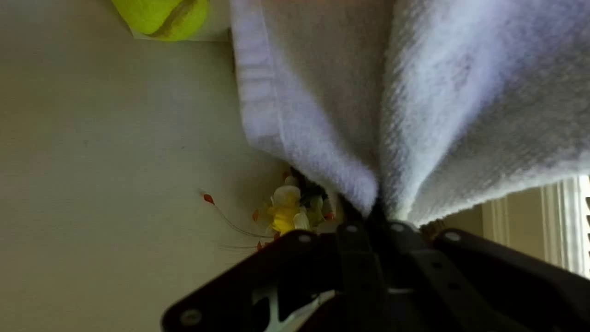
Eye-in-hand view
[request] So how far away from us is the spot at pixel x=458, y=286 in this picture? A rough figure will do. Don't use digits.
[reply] Nine centimetres.
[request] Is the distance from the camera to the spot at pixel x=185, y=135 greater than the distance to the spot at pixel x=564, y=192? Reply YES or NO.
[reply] YES.
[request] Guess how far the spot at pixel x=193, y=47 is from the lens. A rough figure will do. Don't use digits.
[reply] Sixty-two centimetres.
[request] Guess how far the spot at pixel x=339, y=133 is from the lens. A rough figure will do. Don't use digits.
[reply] Fourteen centimetres.
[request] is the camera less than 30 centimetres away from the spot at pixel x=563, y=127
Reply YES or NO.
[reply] YES.
